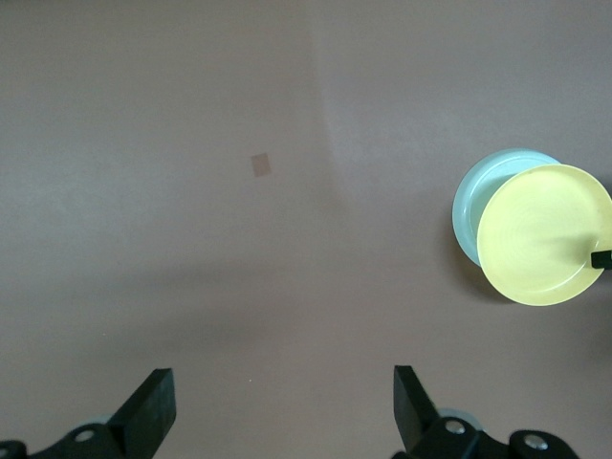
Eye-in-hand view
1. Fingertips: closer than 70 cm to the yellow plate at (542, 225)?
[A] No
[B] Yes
B
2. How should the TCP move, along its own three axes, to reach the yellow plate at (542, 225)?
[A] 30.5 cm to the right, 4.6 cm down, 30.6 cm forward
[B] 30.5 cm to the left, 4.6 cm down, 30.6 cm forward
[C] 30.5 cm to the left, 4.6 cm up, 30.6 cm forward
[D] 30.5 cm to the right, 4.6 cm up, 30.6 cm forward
D
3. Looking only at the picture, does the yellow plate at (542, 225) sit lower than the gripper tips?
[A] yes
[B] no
B
